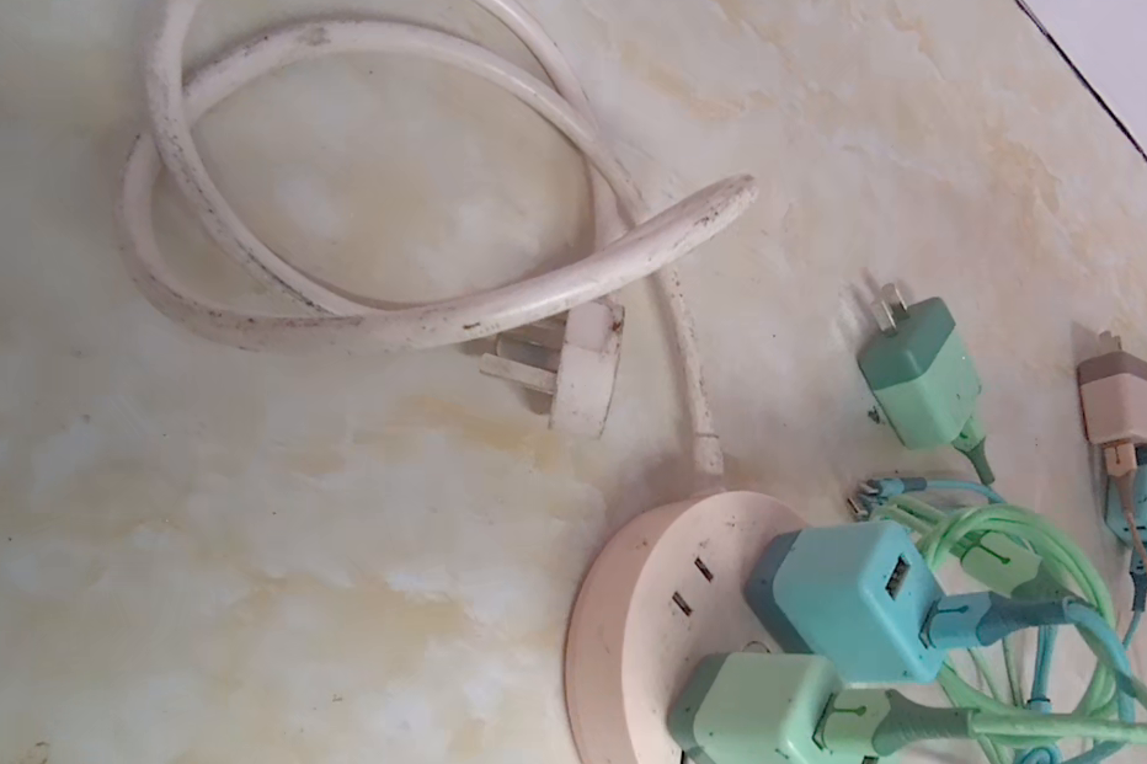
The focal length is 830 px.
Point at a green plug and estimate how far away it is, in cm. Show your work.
Location: (919, 370)
Edges: (876, 411), (976, 372)
Size in pixels = sqrt((976 - 876)^2 + (411 - 372)^2) = 107 px
True size ≈ 4.5 cm
Distance from the camera = focal length * true size / size in pixels = 830 * 4.5 / 107 = 34.9 cm
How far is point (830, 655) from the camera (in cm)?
23.7
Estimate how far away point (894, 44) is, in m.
0.399
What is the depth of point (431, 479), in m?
0.221
